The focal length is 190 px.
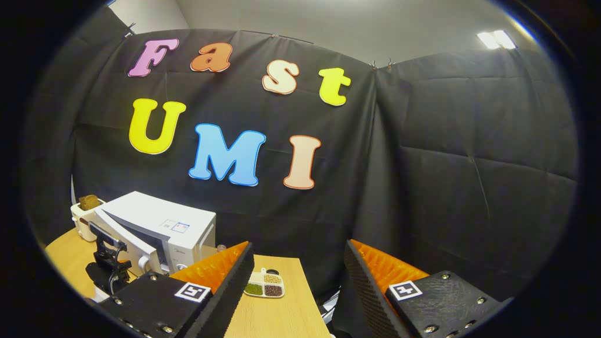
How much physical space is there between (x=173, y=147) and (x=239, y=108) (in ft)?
1.349

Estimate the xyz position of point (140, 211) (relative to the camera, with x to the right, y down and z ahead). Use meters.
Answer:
(-0.595, 0.184, 0.490)

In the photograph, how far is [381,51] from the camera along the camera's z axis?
42.22 inches

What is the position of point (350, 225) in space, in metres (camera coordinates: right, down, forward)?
(0.293, 0.371, 1.021)

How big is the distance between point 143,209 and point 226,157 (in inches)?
19.35

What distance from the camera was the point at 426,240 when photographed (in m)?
0.502

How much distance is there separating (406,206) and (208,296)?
74.2 centimetres

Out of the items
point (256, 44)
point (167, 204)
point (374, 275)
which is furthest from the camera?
point (256, 44)

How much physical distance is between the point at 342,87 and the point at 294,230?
38.62 inches

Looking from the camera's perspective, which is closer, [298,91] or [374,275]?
[374,275]

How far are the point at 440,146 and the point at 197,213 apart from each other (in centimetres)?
98.0

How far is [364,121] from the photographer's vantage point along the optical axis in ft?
3.267

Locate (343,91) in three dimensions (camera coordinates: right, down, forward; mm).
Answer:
(259, -523, 1007)

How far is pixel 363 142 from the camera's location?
99.7cm

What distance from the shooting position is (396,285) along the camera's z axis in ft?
0.223

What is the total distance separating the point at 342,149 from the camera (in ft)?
3.329

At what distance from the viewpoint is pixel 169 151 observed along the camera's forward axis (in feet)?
2.563

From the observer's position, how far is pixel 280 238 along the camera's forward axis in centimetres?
97.2

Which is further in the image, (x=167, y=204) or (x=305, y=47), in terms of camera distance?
(x=305, y=47)

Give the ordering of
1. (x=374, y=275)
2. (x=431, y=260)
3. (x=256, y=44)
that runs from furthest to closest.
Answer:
(x=256, y=44) → (x=431, y=260) → (x=374, y=275)

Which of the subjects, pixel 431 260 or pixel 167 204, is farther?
pixel 167 204

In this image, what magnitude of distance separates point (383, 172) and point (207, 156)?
85.7cm

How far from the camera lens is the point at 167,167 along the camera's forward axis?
787 millimetres
